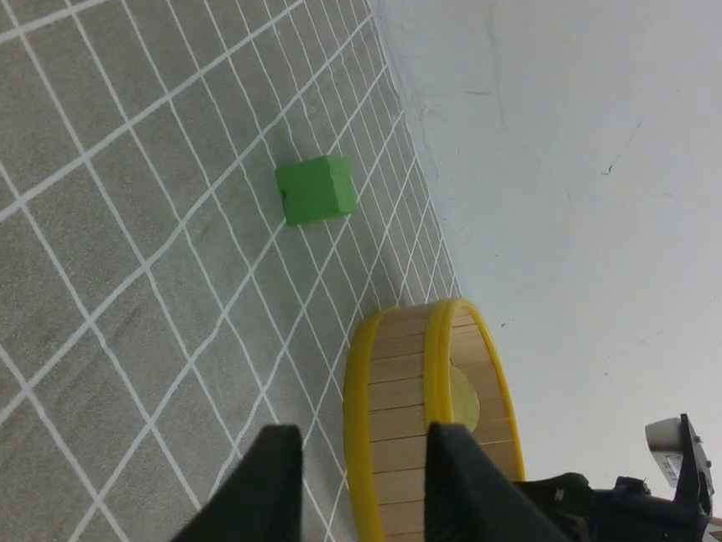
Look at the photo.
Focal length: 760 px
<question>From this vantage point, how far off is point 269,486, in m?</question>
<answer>0.092 m</answer>
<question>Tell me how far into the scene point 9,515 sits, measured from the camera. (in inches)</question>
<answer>8.0 in</answer>
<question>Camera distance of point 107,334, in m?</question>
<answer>0.259 m</answer>
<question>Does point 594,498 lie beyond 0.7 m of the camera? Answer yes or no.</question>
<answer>no</answer>
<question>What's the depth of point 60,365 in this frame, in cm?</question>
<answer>23.4 cm</answer>
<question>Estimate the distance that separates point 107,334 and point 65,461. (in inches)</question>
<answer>1.9 in</answer>
